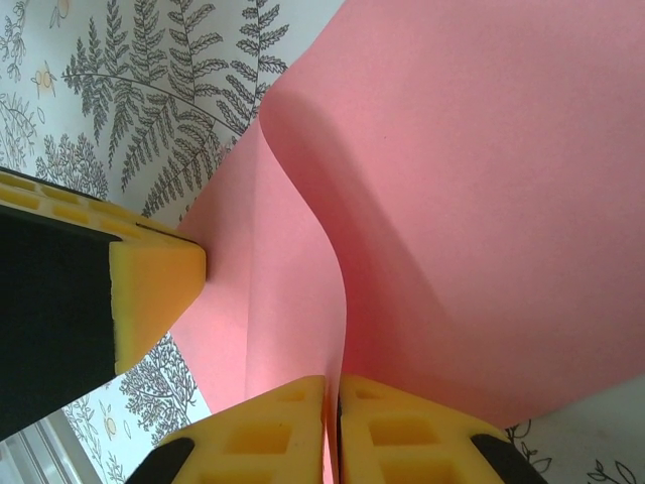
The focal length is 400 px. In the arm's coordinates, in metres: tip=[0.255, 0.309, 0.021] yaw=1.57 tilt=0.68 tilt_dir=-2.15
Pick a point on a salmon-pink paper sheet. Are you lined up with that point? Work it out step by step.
Salmon-pink paper sheet: at (435, 178)
Going straight down, the gripper lands at: (351, 376)
Error right in the picture ≈ 0.022 m
Error up in the picture ≈ 0.049 m
Picture right, in the arm's axes = (cos(yaw), sin(yaw)) = (cos(1.57), sin(1.57)) = (0.001, 1.000)
Picture up, in the arm's axes = (-sin(yaw), cos(yaw)) = (-1.000, 0.001)
Move = error right × picture right + error up × picture up = 0.022 × (0.001, 1.000) + 0.049 × (-1.000, 0.001) = (-0.049, 0.022) m
Goal = tip + move = (0.255, 0.309) + (-0.049, 0.022) = (0.206, 0.331) m
Distance to move = √((-0.049)² + 0.022²) = 0.054 m
Lined up (within 0.02 m)? 0.054 ≥ 0.02, so no
